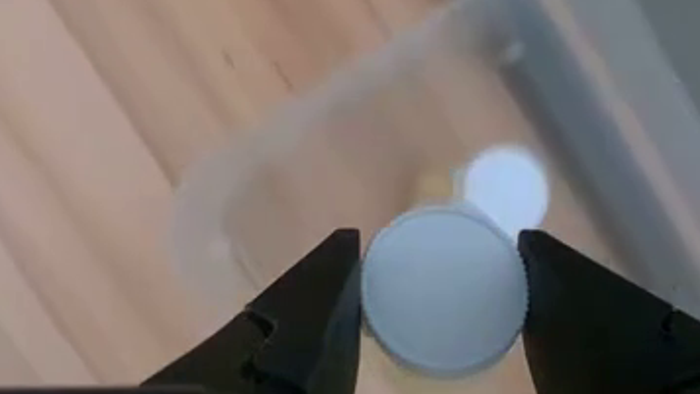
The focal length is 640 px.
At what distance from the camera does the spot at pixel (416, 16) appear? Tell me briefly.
Maybe 24.8 centimetres.
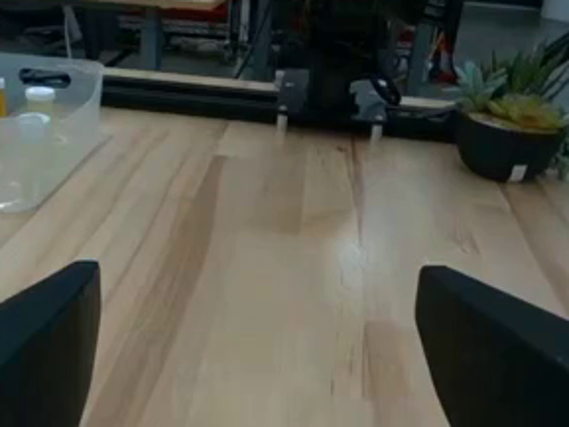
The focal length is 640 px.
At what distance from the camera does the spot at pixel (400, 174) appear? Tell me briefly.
Maybe 65.2 centimetres.
